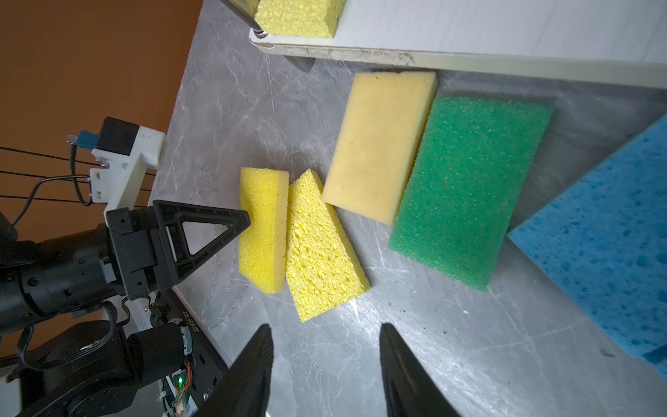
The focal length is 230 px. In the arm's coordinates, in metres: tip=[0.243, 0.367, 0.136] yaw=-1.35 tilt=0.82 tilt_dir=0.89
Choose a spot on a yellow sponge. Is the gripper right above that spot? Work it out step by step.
Yellow sponge: at (295, 17)
Where the gripper would land: (403, 285)
Offset right in the picture ≈ -0.047 m
Offset up in the picture ≈ 0.190 m
Picture right, in the arm's axes = (cos(yaw), sin(yaw)) = (cos(-1.35), sin(-1.35)) = (0.219, -0.976)
Picture up, in the arm's axes = (-sin(yaw), cos(yaw)) = (0.976, 0.219)
Move = offset right × picture right + offset up × picture up = -0.047 × (0.219, -0.976) + 0.190 × (0.976, 0.219) = (0.175, 0.087) m
Target = tip + move = (0.243, 0.367) + (0.175, 0.087) = (0.418, 0.454) m
Distance to move = √(0.175² + 0.087²) = 0.195 m
Lined up (within 0.02 m)? 0.195 ≥ 0.02, so no
